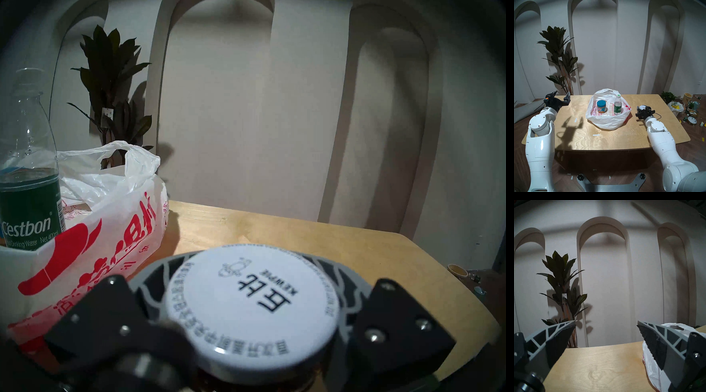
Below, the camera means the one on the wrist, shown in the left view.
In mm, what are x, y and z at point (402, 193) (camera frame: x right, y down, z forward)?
(1213, -13, 1461)

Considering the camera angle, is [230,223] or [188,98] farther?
[188,98]

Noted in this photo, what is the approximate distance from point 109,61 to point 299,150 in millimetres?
1299

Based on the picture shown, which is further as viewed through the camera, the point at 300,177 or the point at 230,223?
the point at 300,177

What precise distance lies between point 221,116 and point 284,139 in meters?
0.526

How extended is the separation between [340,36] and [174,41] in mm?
1201

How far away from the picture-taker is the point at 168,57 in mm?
1331

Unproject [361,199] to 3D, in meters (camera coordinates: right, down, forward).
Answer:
(0.856, 0.033, 1.500)

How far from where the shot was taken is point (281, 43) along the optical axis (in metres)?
1.114

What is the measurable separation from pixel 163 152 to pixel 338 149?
135.8 centimetres

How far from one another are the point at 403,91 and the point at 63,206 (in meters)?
1.968

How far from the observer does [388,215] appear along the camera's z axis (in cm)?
151.1

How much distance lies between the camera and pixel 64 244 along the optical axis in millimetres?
80

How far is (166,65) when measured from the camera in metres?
1.347

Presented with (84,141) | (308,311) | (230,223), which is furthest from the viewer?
(84,141)

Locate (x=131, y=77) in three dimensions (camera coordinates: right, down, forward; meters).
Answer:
(-0.843, -0.822, 1.191)

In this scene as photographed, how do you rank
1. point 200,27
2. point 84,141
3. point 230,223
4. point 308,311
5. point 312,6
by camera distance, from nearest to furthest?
point 308,311 → point 230,223 → point 312,6 → point 200,27 → point 84,141

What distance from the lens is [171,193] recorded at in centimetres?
158.3

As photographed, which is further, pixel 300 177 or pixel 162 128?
pixel 162 128

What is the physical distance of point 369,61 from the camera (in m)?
1.265

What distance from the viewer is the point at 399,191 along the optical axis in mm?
1460

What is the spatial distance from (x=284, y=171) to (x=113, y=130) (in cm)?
114.9

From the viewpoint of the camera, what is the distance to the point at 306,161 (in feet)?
4.179
